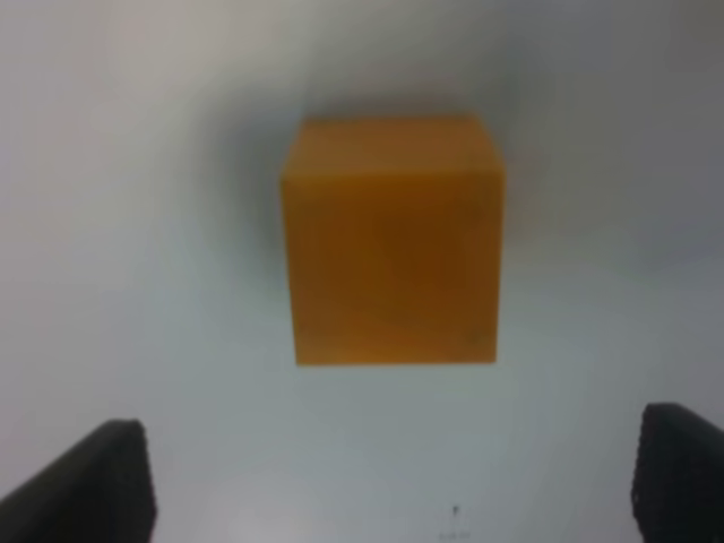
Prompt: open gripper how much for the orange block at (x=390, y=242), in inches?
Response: Around 1.5 inches

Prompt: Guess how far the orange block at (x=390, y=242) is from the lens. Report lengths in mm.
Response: Around 120 millimetres

